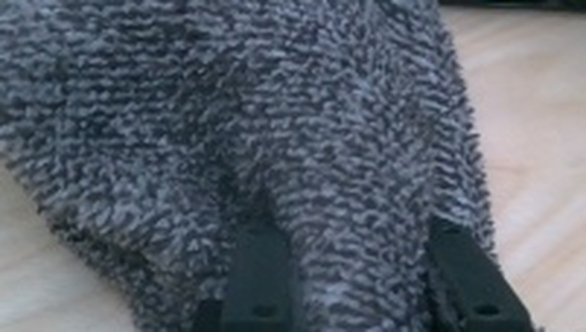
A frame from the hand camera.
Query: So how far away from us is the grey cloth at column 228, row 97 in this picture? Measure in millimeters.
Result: 94
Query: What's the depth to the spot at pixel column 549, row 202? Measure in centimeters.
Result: 14.3
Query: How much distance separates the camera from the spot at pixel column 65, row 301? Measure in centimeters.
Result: 11.7
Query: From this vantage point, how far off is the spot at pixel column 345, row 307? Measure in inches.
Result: 3.1
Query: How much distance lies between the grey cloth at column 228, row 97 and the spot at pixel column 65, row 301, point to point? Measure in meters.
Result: 0.054
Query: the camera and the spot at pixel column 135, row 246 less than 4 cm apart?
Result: no
